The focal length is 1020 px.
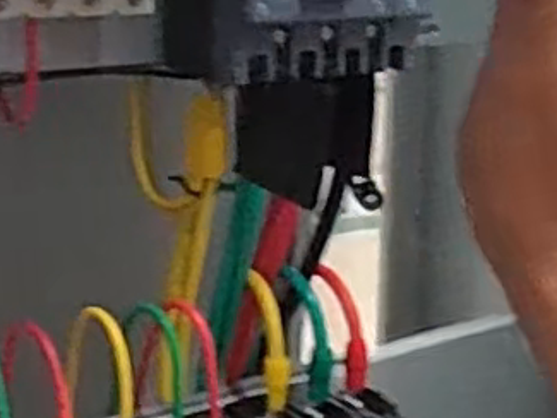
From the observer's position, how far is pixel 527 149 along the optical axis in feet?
0.947

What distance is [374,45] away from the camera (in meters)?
0.446

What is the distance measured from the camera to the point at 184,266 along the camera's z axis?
0.477 meters

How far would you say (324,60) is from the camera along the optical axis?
17.04 inches

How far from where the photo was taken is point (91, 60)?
0.433 metres

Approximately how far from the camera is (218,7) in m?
0.409

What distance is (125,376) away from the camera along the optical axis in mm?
446

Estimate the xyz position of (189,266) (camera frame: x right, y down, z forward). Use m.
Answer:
(-0.042, 0.026, 0.477)

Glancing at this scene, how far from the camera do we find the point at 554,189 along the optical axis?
0.293 meters

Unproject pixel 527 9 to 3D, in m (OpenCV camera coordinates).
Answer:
(0.066, -0.053, 0.268)

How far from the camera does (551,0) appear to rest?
0.264 m

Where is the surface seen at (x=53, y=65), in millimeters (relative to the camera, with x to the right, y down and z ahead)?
(-95, -61, 426)
